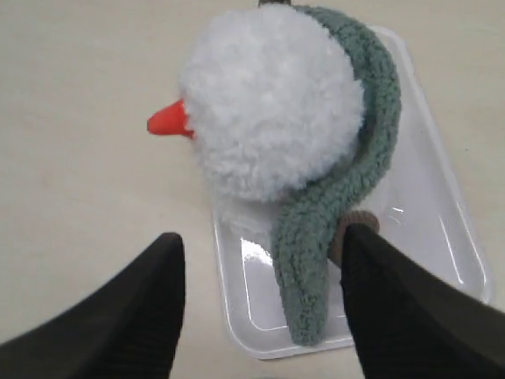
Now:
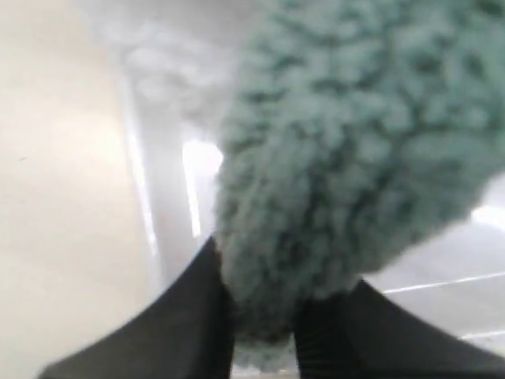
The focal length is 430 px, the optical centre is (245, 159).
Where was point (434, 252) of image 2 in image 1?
hidden
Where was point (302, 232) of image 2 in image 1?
moved
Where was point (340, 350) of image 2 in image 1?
on the gripper
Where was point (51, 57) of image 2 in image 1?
[180, 198]
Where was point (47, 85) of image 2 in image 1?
[178, 212]
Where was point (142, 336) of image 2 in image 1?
on the gripper
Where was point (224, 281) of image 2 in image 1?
on the gripper
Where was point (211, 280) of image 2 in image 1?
on the gripper
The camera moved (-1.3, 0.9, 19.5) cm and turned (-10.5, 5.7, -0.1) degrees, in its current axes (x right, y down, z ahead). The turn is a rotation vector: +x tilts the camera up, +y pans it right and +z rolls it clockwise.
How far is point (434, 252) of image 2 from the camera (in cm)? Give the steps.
In image 1: hidden, so can't triangulate
Depth: about 15.3 cm
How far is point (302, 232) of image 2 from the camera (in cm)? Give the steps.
In image 1: it moved, so can't triangulate
Depth: about 7.4 cm
